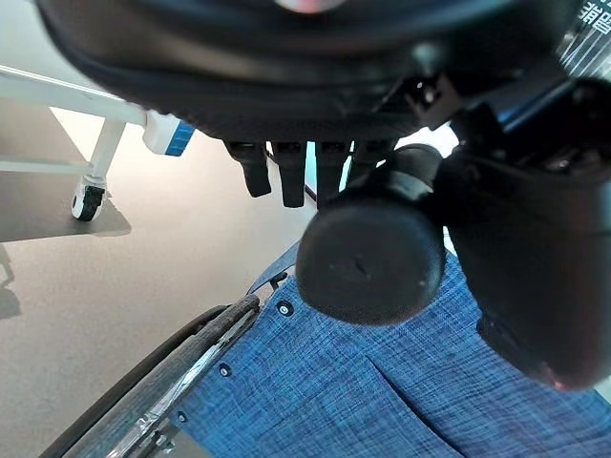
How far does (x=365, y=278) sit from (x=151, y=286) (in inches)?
34.57

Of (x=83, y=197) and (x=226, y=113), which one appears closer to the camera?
(x=226, y=113)

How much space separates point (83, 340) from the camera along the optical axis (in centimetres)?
60.8

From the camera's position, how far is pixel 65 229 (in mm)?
751

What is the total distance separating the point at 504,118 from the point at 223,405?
283 millimetres

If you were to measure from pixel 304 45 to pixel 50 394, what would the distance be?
2.451 ft

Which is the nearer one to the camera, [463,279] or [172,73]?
[172,73]

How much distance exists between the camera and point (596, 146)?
4.4 centimetres

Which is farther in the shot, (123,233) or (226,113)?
(123,233)

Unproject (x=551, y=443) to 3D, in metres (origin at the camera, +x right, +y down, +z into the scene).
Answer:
(0.147, 0.130, 0.177)

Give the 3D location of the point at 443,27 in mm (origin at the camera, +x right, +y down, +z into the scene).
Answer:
(20, -33, 45)

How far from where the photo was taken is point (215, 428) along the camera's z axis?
0.262m

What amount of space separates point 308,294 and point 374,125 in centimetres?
4.1

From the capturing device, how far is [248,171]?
12.0 centimetres

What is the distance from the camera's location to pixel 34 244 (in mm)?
674

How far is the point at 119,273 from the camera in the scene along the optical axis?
30.07 inches

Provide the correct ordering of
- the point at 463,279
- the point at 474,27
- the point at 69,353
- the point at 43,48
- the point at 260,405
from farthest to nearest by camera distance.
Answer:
the point at 69,353
the point at 43,48
the point at 260,405
the point at 463,279
the point at 474,27

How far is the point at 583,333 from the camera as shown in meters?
0.052

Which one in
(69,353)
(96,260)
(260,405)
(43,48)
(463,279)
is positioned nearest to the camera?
(463,279)

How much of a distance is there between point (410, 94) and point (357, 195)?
22mm

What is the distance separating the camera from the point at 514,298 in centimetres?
6.2

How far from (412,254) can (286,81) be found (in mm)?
43

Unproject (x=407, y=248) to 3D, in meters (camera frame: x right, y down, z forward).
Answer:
(0.019, 0.002, 0.063)
